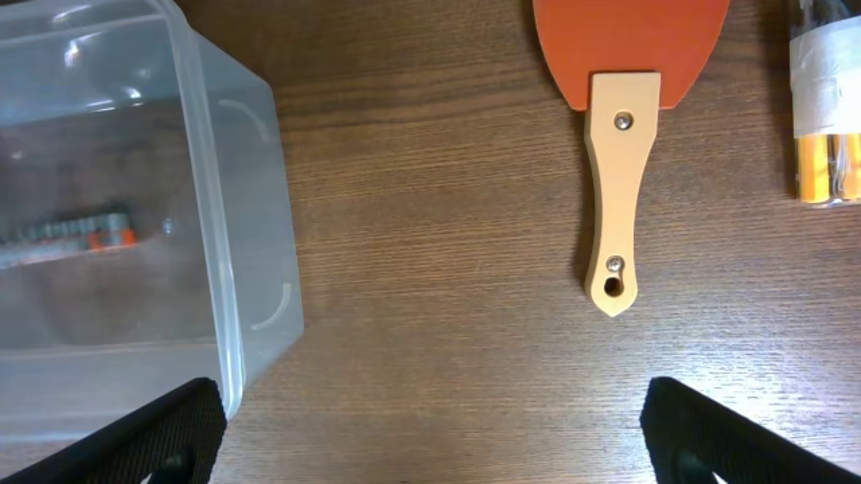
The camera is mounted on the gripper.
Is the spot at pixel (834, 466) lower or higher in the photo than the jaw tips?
lower
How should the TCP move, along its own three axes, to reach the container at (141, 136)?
18.9 cm left, 1.5 cm up, 21.5 cm forward
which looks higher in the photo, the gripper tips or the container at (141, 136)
the container at (141, 136)
